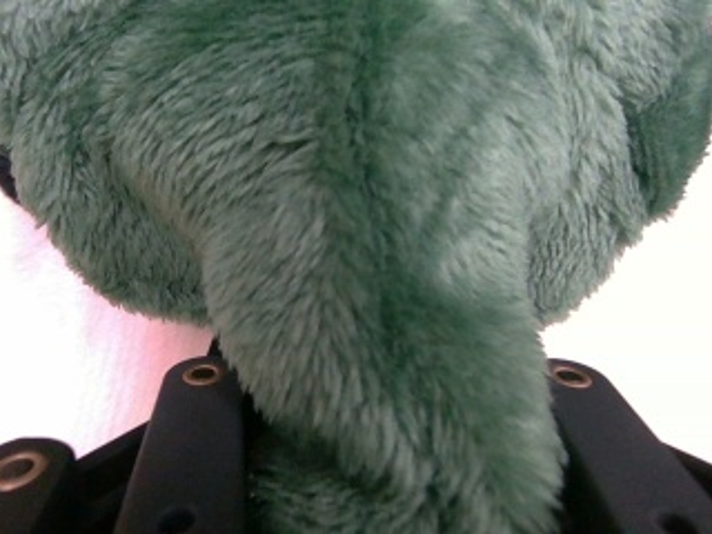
Q: Camera distance of the fur at column 366, row 256? Tell me briefly.
A: Maybe 0.067 metres.
Q: Camera distance of pixel column 352, row 58? Tell me briefly.
A: Maybe 0.068 metres.
Q: Camera distance of pixel column 232, row 94? Tell me briefly.
A: Maybe 0.069 metres.
Q: Camera distance of pixel column 281, row 99? Tell me briefly.
A: Maybe 0.068 metres.
Q: Camera distance of pixel column 381, row 508? Tell me briefly.
A: Maybe 0.064 metres.
Q: Camera distance of pixel column 141, row 303? Tell me briefly.
A: Maybe 0.085 metres.
Q: Please compute the straight-line distance between the fur at column 366, row 256 and pixel column 232, row 94. Tell me briefly.
A: They're about 0.031 metres apart.
